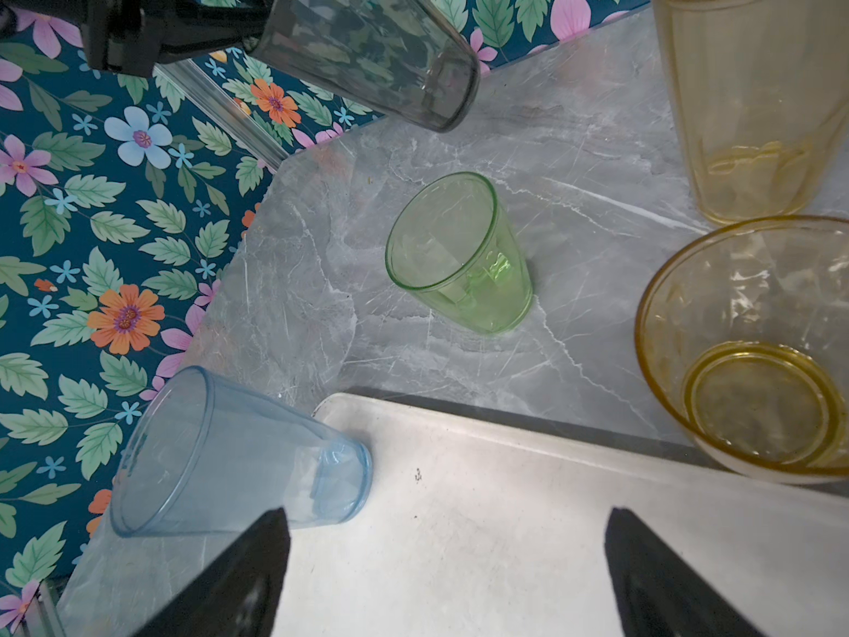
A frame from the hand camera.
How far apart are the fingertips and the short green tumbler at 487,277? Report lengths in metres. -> 0.152 metres
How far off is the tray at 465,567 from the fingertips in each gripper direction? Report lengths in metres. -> right: 0.015 metres, down: 0.141 metres, forward: 0.074 metres
